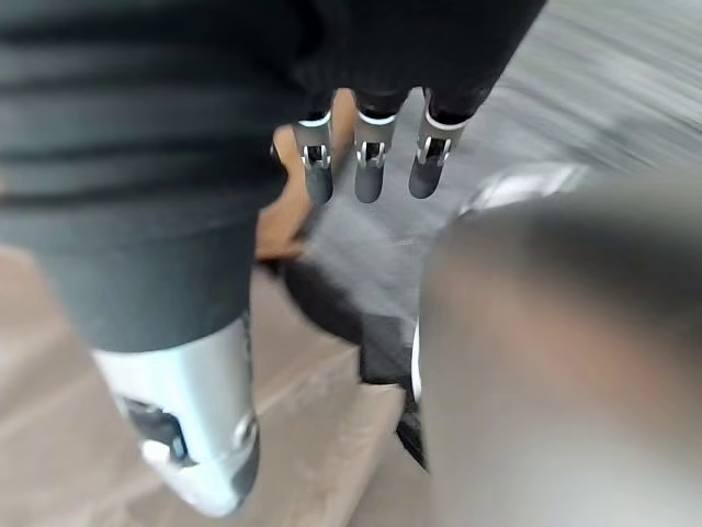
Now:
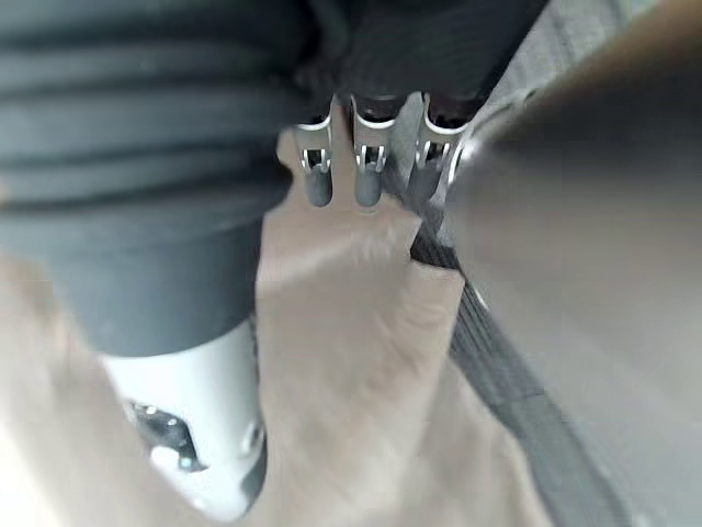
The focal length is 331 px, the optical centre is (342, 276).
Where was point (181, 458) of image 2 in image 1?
on the gripper
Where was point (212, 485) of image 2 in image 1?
on the gripper
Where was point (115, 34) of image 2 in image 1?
on the gripper
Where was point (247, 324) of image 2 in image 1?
on the gripper
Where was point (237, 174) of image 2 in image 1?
on the gripper
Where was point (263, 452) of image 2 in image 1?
on the gripper
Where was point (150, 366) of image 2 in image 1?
on the gripper
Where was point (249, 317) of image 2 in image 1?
on the gripper
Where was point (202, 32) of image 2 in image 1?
on the gripper
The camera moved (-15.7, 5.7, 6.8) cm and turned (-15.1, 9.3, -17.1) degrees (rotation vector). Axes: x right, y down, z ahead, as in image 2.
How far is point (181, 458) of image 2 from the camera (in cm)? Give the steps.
In image 1: it moves with the camera, so can't triangulate
Estimated depth ~ 6.9 cm
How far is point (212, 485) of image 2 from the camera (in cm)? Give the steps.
In image 1: it moves with the camera, so can't triangulate
Estimated depth ~ 7.4 cm
